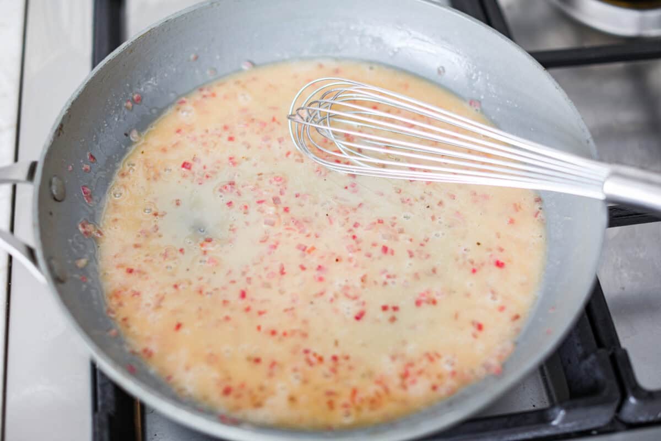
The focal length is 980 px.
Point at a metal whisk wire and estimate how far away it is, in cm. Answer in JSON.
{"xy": [426, 143], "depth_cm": 48.7}
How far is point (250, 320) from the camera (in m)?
0.426
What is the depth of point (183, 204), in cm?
46.2
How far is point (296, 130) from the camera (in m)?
0.487
